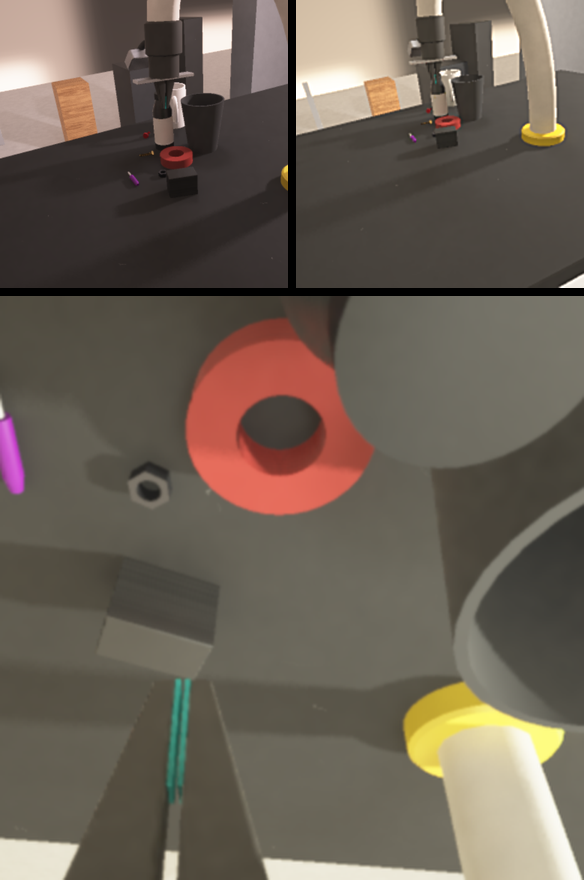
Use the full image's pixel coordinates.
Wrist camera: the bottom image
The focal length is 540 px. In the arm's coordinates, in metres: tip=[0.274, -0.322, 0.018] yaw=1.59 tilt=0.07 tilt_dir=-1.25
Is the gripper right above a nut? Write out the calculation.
Nut: at (144, 492)
Going straight down, the gripper lands at: (221, 442)
Offset right in the image ≈ -0.034 m
Offset up in the image ≈ -0.033 m
Image right, in the arm's axes = (cos(yaw), sin(yaw)) = (cos(1.59), sin(1.59)) = (-0.019, 1.000)
Image up, in the arm's axes = (-sin(yaw), cos(yaw)) = (-1.000, -0.019)
Move = offset right · image right + offset up · image up = -0.034 · (-0.019, 1.000) + (-0.033) · (-1.000, -0.019) = (0.034, -0.033) m
Target = tip + move = (0.274, -0.322) + (0.034, -0.033) = (0.308, -0.355) m
Distance to move = √(0.034² + (-0.033)²) = 0.047 m
Lined up (within 0.02 m)? 0.047 ≥ 0.02, so no
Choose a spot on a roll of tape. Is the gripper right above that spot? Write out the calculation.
Roll of tape: at (255, 465)
Going straight down, the gripper lands at: (221, 442)
Offset right in the image ≈ 0.013 m
Offset up in the image ≈ -0.010 m
Image right, in the arm's axes = (cos(yaw), sin(yaw)) = (cos(1.59), sin(1.59)) = (-0.019, 1.000)
Image up, in the arm's axes = (-sin(yaw), cos(yaw)) = (-1.000, -0.019)
Move = offset right · image right + offset up · image up = 0.013 · (-0.019, 1.000) + (-0.010) · (-1.000, -0.019) = (0.010, 0.013) m
Target = tip + move = (0.274, -0.322) + (0.010, 0.013) = (0.284, -0.309) m
Distance to move = √(0.010² + 0.013²) = 0.016 m
Lined up (within 0.02 m)? 0.016 < 0.02, so yes
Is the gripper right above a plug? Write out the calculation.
Plug: at (4, 437)
Going straight down, the gripper lands at: (221, 442)
Offset right in the image ≈ -0.085 m
Offset up in the image ≈ -0.007 m
Image right, in the arm's axes = (cos(yaw), sin(yaw)) = (cos(1.59), sin(1.59)) = (-0.019, 1.000)
Image up, in the arm's axes = (-sin(yaw), cos(yaw)) = (-1.000, -0.019)
Move = offset right · image right + offset up · image up = -0.085 · (-0.019, 1.000) + (-0.007) · (-1.000, -0.019) = (0.009, -0.085) m
Target = tip + move = (0.274, -0.322) + (0.009, -0.085) = (0.283, -0.407) m
Distance to move = √(0.009² + (-0.085)²) = 0.085 m
Lined up (within 0.02 m)? 0.085 ≥ 0.02, so no
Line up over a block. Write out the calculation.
Block: at (159, 620)
Going straight down, the gripper lands at: (221, 442)
Offset right in the image ≈ -0.027 m
Offset up in the image ≈ -0.082 m
Image right, in the arm's axes = (cos(yaw), sin(yaw)) = (cos(1.59), sin(1.59)) = (-0.019, 1.000)
Image up, in the arm's axes = (-sin(yaw), cos(yaw)) = (-1.000, -0.019)
Move = offset right · image right + offset up · image up = -0.027 · (-0.019, 1.000) + (-0.082) · (-1.000, -0.019) = (0.083, -0.025) m
Target = tip + move = (0.274, -0.322) + (0.083, -0.025) = (0.357, -0.347) m
Distance to move = √(0.083² + (-0.025)²) = 0.087 m
Lined up before moving (within 0.02 m)? 0.087 ≥ 0.02, so no
